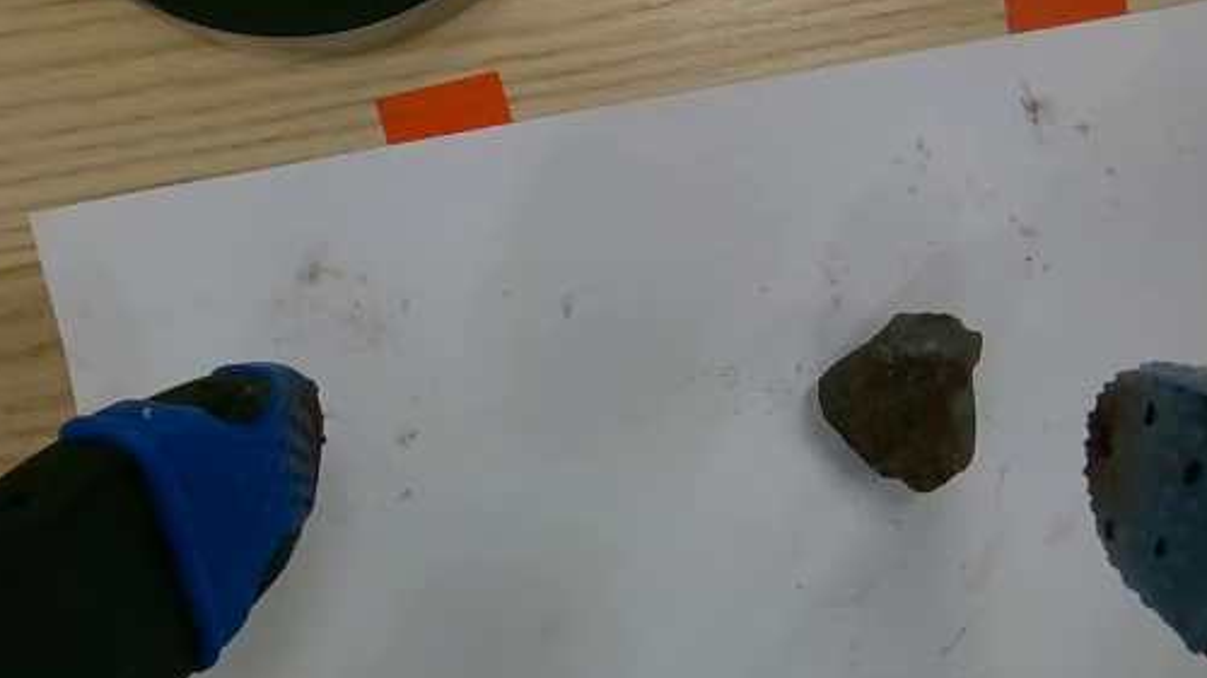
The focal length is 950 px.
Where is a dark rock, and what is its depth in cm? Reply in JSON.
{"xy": [904, 396], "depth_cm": 14.3}
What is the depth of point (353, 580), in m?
0.160
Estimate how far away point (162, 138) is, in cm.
15.0
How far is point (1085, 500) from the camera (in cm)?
16.4
